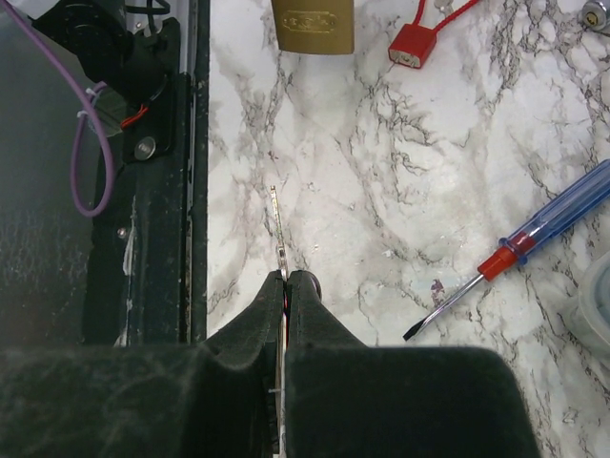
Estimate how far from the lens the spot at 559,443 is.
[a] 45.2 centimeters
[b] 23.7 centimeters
[b] 23.7 centimeters
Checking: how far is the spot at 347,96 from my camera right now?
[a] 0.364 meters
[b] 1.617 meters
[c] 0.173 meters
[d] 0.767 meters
[a] 0.364 meters
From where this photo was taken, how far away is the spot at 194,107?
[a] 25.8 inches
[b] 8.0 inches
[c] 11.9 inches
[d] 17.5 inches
[d] 17.5 inches
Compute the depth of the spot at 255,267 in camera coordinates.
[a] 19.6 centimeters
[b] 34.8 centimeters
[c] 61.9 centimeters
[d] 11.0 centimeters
[b] 34.8 centimeters
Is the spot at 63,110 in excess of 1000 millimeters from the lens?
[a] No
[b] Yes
[a] No
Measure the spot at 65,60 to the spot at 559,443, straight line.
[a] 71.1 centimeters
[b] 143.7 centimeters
[a] 71.1 centimeters
